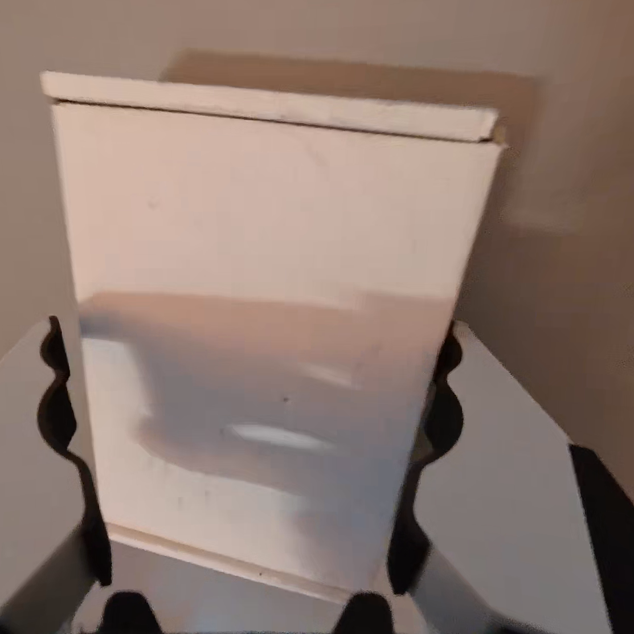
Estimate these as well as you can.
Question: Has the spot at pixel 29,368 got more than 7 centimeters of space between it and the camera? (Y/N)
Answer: Y

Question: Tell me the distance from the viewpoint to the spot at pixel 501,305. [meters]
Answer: 0.168 meters

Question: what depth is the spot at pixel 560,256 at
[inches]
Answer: 6.3 inches

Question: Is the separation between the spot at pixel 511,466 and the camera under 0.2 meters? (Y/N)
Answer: Y

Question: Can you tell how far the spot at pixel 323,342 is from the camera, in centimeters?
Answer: 11.6 centimeters

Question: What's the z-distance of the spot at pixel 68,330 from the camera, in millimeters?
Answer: 199 millimeters

